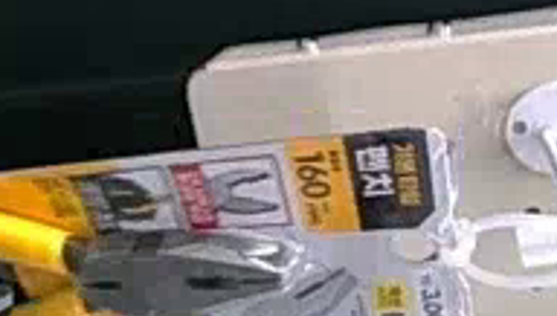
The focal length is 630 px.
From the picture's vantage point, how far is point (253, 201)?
16.1 cm

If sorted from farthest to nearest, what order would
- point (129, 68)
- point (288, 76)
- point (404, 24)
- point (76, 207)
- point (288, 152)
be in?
point (129, 68)
point (404, 24)
point (288, 76)
point (76, 207)
point (288, 152)

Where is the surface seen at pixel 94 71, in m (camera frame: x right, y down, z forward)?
(-0.096, -0.046, 0.327)

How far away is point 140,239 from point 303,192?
0.047 m

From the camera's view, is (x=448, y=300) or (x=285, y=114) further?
(x=285, y=114)

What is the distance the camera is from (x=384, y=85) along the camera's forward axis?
230mm

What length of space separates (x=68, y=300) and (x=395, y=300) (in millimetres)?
93

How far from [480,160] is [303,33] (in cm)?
10.2

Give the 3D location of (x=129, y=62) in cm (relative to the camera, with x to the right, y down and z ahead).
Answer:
(-7.6, -4.9, 31.9)

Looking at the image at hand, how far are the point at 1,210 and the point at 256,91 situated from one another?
104 mm

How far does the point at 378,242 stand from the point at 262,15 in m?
0.157

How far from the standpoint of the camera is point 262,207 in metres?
0.162

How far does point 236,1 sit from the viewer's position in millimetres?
289

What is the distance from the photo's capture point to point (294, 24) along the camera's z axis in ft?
0.937

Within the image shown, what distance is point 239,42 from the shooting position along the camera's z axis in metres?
0.297

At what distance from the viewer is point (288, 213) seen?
162 mm

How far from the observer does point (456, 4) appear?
0.262m

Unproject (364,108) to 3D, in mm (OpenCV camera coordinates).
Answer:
(32, -19, 235)

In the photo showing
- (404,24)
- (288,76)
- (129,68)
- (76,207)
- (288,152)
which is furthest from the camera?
(129,68)

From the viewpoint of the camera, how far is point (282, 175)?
15.5cm

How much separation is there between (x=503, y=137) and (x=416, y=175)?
9.0 centimetres

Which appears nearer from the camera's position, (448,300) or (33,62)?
(448,300)

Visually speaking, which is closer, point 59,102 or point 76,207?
point 76,207
